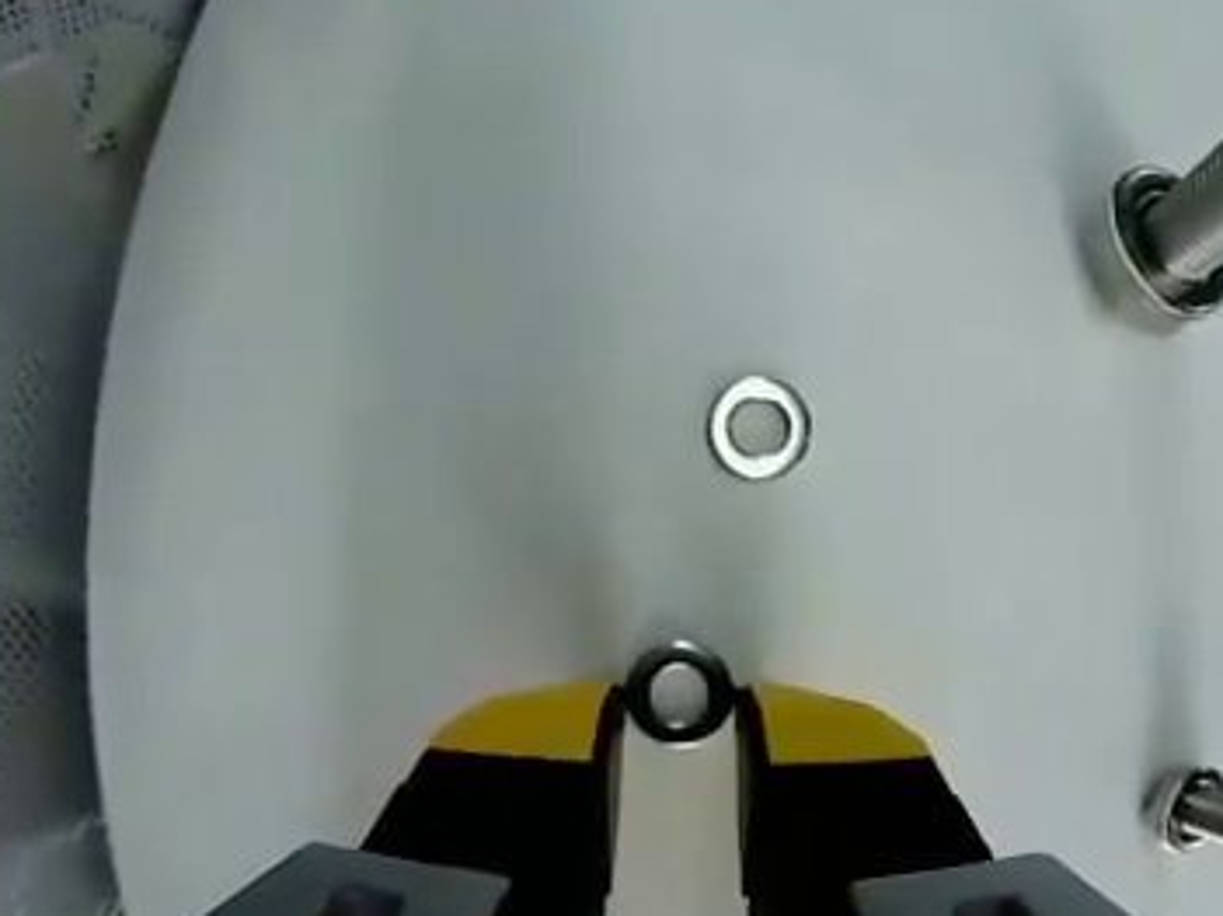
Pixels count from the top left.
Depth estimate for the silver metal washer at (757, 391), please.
137 millimeters
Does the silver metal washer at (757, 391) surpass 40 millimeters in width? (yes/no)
no
